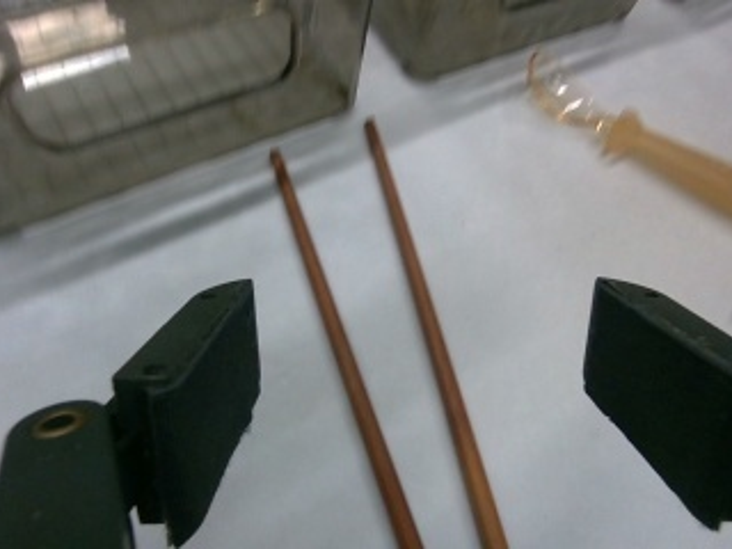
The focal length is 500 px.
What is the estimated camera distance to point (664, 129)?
24.1cm

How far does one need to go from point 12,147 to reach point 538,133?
200 mm

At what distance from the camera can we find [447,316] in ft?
0.586

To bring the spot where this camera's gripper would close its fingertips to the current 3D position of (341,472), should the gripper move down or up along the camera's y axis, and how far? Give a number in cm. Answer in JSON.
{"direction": "down", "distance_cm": 5.2}

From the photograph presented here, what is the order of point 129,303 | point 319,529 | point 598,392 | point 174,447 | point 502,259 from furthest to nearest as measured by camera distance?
point 502,259
point 129,303
point 319,529
point 598,392
point 174,447

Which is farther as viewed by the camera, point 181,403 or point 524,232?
point 524,232

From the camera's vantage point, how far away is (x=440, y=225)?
0.196m

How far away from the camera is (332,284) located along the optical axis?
0.585 feet

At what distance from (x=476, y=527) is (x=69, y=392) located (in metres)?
0.128

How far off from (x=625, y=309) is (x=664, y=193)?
17.0cm

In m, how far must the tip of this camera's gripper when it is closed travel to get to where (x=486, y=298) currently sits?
0.078

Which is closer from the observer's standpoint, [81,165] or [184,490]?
[184,490]

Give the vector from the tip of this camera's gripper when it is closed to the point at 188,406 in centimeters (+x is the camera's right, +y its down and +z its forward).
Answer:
(-3.8, 1.1, -4.4)

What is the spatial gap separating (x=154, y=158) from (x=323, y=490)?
0.406 feet

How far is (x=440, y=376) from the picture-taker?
16.6 cm

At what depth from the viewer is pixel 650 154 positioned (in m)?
0.220

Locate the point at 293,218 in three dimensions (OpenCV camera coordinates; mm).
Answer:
(-27, -21, 187)

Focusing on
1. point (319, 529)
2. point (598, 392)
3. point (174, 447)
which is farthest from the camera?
point (319, 529)

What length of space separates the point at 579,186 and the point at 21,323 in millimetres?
217

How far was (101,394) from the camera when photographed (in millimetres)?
151

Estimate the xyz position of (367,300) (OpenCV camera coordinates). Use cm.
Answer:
(0.1, 0.9, 17.7)

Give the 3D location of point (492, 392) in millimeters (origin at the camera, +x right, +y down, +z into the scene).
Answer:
(43, 40, 168)

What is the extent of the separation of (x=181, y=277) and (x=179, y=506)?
0.374 ft

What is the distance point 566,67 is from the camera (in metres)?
0.250

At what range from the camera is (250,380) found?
94 mm

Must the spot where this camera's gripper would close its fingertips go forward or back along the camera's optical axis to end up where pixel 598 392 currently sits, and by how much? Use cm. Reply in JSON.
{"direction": "back", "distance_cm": 1.9}

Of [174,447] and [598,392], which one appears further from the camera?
[598,392]
